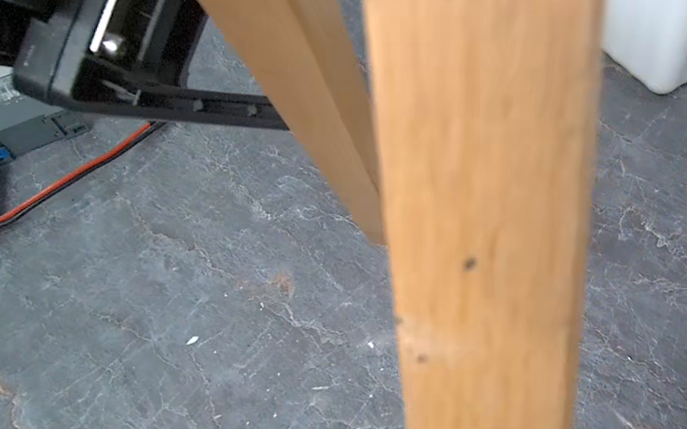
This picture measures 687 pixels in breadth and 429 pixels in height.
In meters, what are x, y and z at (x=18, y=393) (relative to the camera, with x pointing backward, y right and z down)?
(-0.391, -0.189, 0.105)

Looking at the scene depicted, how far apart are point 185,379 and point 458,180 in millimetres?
351

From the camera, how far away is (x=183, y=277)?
0.421m

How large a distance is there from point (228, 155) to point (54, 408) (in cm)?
20.5

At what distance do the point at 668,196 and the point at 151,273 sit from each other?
1.249 ft

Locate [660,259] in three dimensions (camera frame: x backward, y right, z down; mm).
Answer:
(-333, 219, 28)

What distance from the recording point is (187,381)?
368 millimetres

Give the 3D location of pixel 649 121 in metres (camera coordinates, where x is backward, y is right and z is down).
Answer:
(-0.410, 0.256, -0.075)

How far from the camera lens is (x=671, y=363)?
289 millimetres

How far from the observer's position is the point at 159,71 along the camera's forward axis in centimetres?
20.2

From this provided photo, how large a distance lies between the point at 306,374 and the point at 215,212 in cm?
15.6

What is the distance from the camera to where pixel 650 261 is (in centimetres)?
33.4

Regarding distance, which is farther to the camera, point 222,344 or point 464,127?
point 222,344

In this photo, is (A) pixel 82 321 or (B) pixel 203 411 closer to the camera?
(B) pixel 203 411

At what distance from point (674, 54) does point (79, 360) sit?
0.457 metres

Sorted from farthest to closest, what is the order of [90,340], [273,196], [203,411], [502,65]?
[273,196], [90,340], [203,411], [502,65]

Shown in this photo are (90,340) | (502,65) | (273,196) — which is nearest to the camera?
(502,65)

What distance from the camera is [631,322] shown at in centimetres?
31.2

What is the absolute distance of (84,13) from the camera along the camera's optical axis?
186mm

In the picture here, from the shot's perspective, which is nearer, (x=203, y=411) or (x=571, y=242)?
(x=571, y=242)

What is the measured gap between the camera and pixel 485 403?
56 millimetres

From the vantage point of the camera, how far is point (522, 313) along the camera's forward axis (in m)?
0.051

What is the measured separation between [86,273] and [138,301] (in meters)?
0.050
